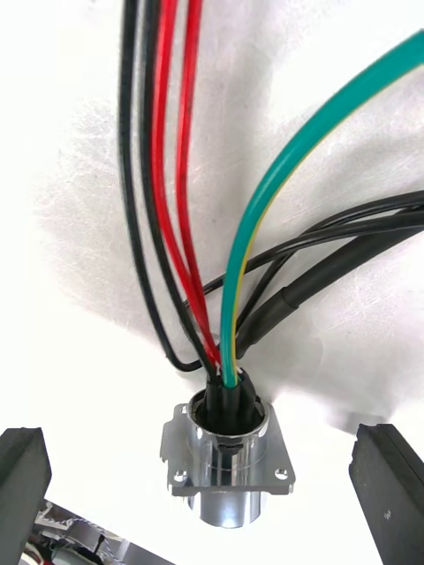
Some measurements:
Am I right that the surface at (381, 366) is closer to the camera than the surface at (121, 410), or not?
yes
Camera-wise, the surface at (164, 18) or the surface at (329, 346), which is closer?
surface at (164, 18)
Who's farther from the camera here, the surface at (325, 184) or the surface at (150, 369)?
surface at (150, 369)
i need the depth for the surface at (389, 146)
[cm] Roughly is fine.
6
